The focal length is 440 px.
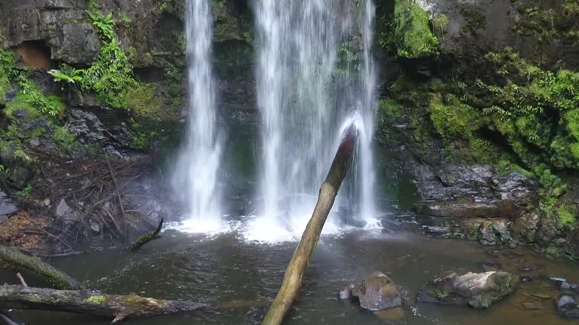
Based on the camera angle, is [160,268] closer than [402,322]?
No

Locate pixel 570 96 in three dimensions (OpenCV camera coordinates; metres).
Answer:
(5.37, -1.26, 8.42)

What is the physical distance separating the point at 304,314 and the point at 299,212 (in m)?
4.98

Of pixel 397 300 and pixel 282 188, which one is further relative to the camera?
pixel 282 188

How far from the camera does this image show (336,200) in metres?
10.6

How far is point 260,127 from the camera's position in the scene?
37.9ft

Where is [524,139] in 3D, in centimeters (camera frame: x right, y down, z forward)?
(485, -46, 905)

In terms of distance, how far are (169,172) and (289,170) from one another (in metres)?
3.14

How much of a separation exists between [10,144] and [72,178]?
1.38 meters

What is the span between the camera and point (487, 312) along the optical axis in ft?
19.0

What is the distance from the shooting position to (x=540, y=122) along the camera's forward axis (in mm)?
8849

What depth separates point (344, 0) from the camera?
10774 millimetres

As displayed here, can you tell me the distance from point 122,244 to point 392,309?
555 centimetres

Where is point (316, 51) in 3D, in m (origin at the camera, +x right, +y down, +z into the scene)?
(0.68, -2.78, 11.02)

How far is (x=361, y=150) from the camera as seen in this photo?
10.6 m

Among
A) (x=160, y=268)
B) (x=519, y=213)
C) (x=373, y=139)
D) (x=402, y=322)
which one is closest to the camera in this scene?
(x=402, y=322)

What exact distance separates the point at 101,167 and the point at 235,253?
4362 millimetres

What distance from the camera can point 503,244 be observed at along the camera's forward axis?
8.33 meters

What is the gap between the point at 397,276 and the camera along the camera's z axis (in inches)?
277

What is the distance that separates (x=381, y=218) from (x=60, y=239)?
6.87 m

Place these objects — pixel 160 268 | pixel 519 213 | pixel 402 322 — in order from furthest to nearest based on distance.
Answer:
pixel 519 213
pixel 160 268
pixel 402 322

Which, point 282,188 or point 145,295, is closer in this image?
point 145,295

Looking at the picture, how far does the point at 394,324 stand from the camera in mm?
5572
